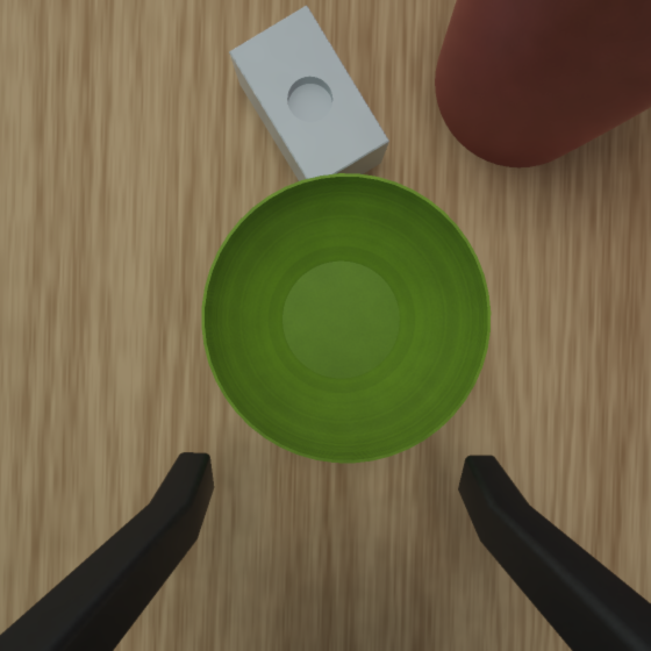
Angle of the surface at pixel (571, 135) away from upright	5°
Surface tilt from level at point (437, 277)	54°
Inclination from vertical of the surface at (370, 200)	28°
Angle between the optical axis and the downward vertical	1°
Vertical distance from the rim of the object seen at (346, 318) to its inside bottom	1.3 inches
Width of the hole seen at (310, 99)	0.7 inches
